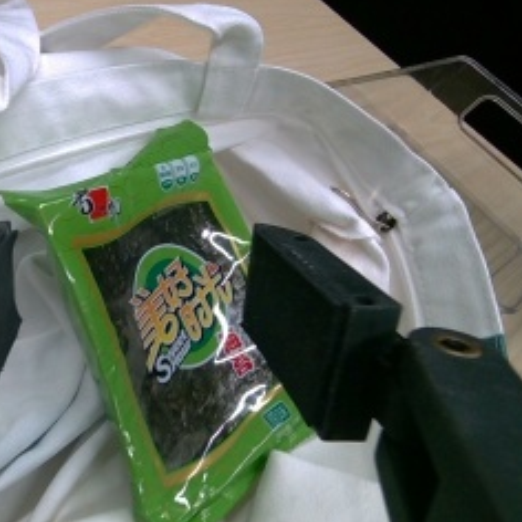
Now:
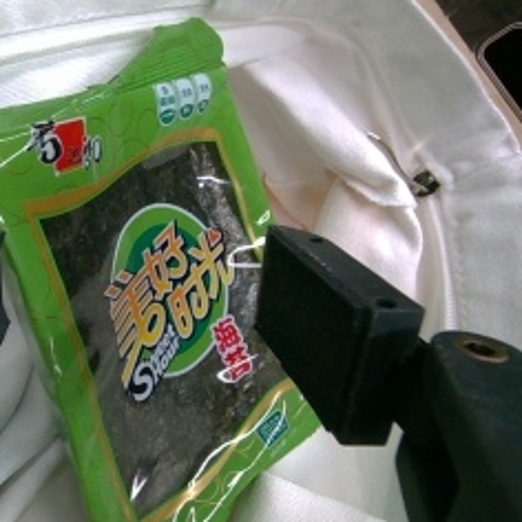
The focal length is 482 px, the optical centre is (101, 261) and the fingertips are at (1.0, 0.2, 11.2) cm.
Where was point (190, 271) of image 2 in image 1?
[195, 292]
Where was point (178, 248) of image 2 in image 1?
[184, 275]
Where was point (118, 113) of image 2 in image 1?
[130, 183]
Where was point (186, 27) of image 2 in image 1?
[179, 127]
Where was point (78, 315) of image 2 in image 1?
[111, 314]
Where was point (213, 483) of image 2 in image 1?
[228, 453]
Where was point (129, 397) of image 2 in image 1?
[153, 378]
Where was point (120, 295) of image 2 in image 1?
[141, 304]
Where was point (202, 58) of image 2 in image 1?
[192, 145]
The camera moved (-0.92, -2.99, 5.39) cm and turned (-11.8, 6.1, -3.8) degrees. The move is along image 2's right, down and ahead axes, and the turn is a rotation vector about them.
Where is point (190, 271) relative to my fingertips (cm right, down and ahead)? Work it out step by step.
In image 1: (195, 292)
Lens distortion: small
Without the rotation = (195, 292) rotated by (11.8, -6.1, 3.8) degrees = (144, 197)
Shift in y = 197 - 271 = -74 px
Pixels from centre = 197 - 261 = -64 px
Depth = (focal length * move down - pixels from centre * move ahead) / shift = (482 * (-2.99) - (-64) * 5.39) / (-74) = (-1441.18 - (-344.96)) / (-74) = -1096.22 / (-74) = 14.8 cm
Right of the camera = (x - centre x) * depth / focal length = (190 - 101) * 14.8 / 482 = 2.7 cm
Down from the camera = (y - centre y) * depth / focal length = (271 - 261) * 14.8 / 482 = 0.3 cm
From the fingertips = (right, down, depth) - fingertips = (2.7, 0.3, 14.8) - (1.0, 0.2, 11.2) = (1.7, 0.1, 3.6) cm
Between the fingers? no
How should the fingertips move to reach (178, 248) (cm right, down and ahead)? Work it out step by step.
In image 1: (184, 275)
Lens distortion: small
Without the rotation = (184, 275) rotated by (11.8, -6.1, 3.8) degrees = (135, 179)
Shift in y = 179 - 248 = -69 px
Pixels from centre = 179 - 261 = -82 px
Depth = (focal length * move down - pixels from centre * move ahead) / shift = (482 * (-2.99) - (-82) * 5.39) / (-69) = (-1441.18 - (-441.98)) / (-69) = -999.2 / (-69) = 14.5 cm
Right of the camera = (x - centre x) * depth / focal length = (178 - 101) * 14.5 / 482 = 2.3 cm
Down from the camera = (y - centre y) * depth / focal length = (248 - 261) * 14.5 / 482 = -0.4 cm
From the fingertips = (right, down, depth) - fingertips = (2.3, -0.4, 14.5) - (1.0, 0.2, 11.2) = (1.3, -0.6, 3.3) cm
Between the fingers? no
